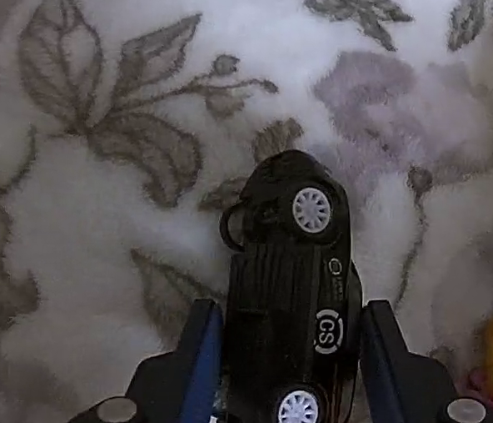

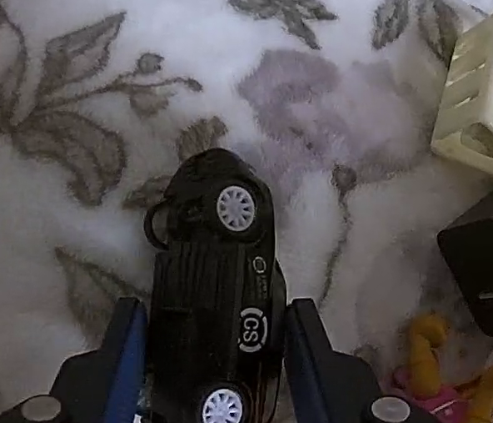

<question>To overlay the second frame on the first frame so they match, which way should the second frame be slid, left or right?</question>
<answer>Right.</answer>
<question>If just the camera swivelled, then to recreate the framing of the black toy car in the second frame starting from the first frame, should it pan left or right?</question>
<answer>Right.</answer>
